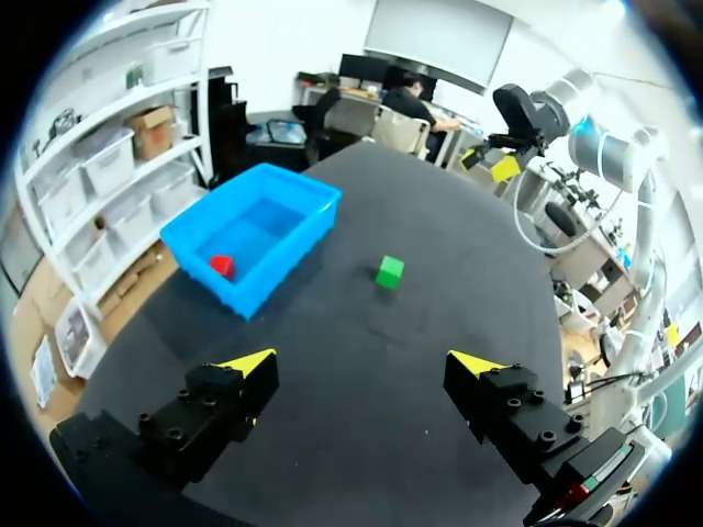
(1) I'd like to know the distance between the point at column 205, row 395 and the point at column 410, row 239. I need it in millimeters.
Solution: 401 mm or so.
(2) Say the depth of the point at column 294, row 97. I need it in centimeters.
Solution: It's 200.4 cm away.
